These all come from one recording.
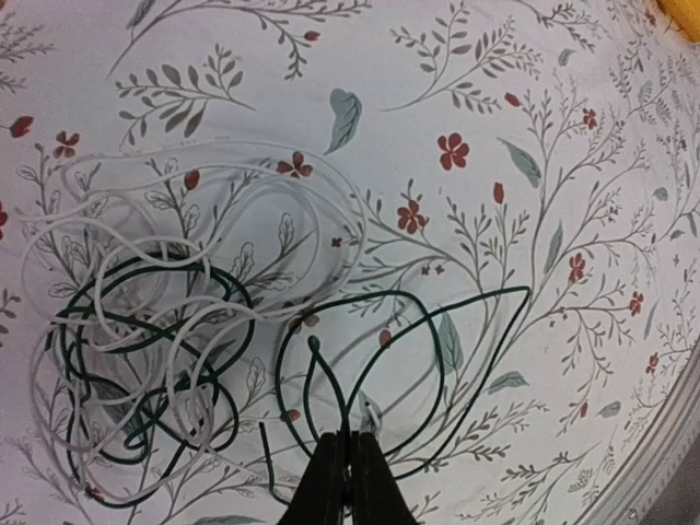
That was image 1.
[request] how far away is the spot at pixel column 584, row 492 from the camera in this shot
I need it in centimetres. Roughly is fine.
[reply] It's roughly 19 centimetres from the lens.
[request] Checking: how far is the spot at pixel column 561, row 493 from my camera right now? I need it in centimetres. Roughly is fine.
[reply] About 19 centimetres from the camera.
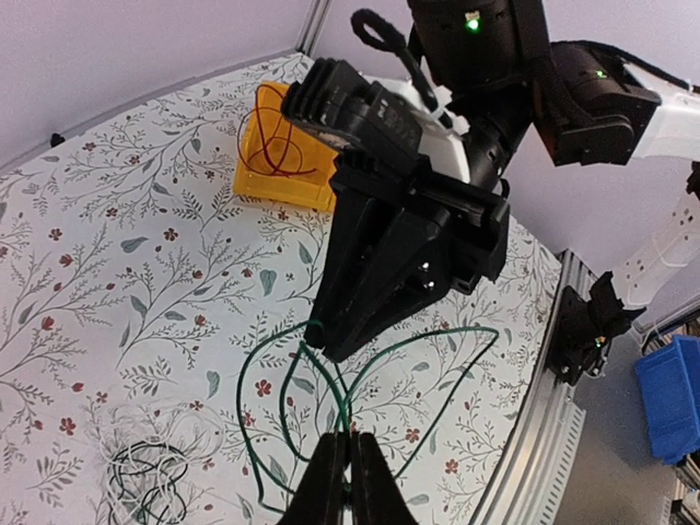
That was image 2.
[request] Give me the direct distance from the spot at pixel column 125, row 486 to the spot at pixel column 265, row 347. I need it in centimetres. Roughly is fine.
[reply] Estimated: 20 centimetres.
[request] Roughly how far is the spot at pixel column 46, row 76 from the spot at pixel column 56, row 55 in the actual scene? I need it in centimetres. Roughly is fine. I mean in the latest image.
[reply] It comes to 3 centimetres.
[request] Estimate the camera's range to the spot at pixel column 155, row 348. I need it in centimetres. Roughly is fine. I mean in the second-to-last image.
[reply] Maybe 12 centimetres.
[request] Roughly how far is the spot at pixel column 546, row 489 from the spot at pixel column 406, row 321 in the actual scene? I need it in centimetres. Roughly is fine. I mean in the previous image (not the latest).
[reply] It comes to 16 centimetres.
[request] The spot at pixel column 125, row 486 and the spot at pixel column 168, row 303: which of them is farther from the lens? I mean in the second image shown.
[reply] The spot at pixel column 168, row 303, by depth.
